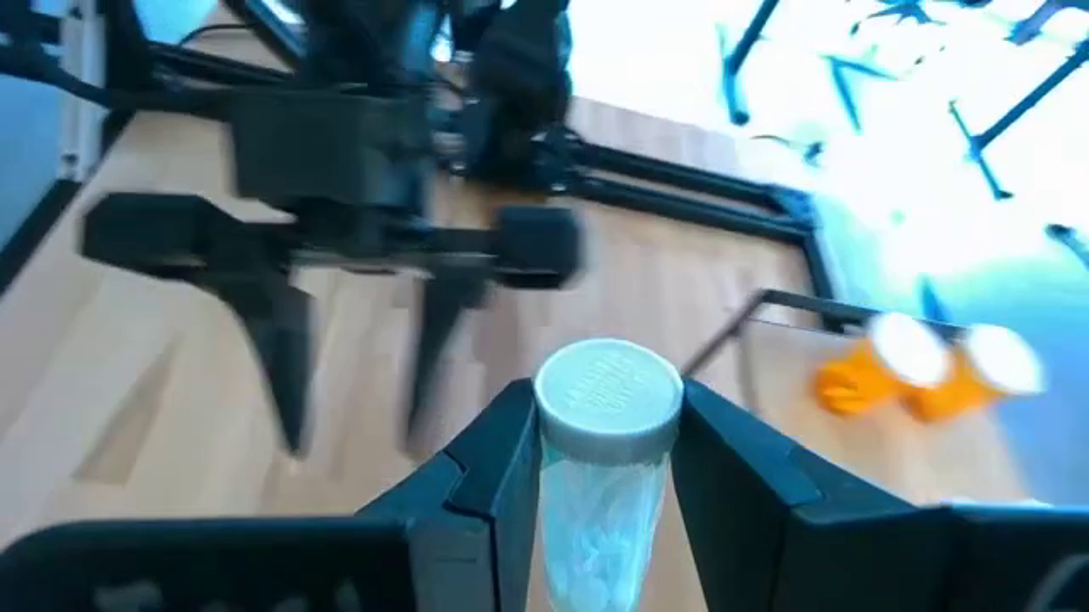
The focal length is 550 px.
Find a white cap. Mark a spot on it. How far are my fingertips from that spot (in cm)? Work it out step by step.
Where the fingertips would meet: at (611, 402), depth ≈ 10.9 cm
White cap: at (606, 385), depth ≈ 9.5 cm
Forward = object depth - fingertip depth = 9.5 - 10.9 = -1.4 cm
Right of the fingertips ≈ -0.2 cm
Down from the fingertips ≈ -0.5 cm
Straight-line distance = √(forward² + right² + down²) = √((-1.4)² + (-0.2)² + (-0.5)²) = 1.5 cm
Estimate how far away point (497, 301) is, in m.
0.509
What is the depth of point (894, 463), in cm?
34.6
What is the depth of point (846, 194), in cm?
74.0
